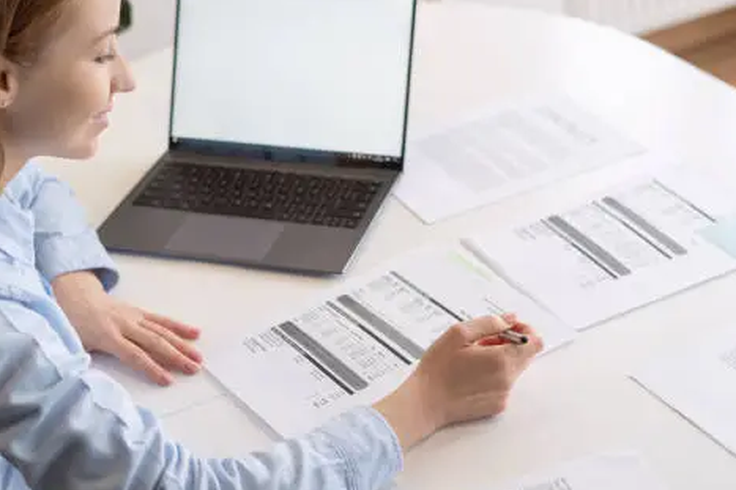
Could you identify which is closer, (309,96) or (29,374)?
(29,374)

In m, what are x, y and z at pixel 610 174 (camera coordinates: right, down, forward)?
(0.29, -0.08, 1.40)

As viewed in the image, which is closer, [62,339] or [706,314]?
[62,339]

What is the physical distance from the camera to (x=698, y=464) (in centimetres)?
99

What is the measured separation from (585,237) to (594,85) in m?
0.37

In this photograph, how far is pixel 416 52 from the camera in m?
1.71

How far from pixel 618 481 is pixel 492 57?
0.85 metres

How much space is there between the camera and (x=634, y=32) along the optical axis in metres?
3.02

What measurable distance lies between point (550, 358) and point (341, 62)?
51 cm

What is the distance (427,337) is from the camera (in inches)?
45.9

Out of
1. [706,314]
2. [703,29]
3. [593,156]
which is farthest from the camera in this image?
[703,29]

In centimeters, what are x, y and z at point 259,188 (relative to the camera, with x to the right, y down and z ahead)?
(-13, -7, 141)

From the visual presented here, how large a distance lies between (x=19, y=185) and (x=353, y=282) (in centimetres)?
40

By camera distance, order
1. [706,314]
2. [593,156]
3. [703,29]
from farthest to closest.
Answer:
[703,29]
[593,156]
[706,314]

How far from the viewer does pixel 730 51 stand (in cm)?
327

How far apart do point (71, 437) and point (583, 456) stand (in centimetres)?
43

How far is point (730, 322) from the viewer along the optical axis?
3.75ft

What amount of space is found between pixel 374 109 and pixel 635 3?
5.63 ft

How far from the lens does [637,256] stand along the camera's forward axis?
49.3 inches

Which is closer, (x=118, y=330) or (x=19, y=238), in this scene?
(x=19, y=238)

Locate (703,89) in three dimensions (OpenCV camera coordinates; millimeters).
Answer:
(441, -205, 1546)

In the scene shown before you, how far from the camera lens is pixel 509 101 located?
1572 millimetres

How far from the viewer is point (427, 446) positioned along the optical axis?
104 centimetres
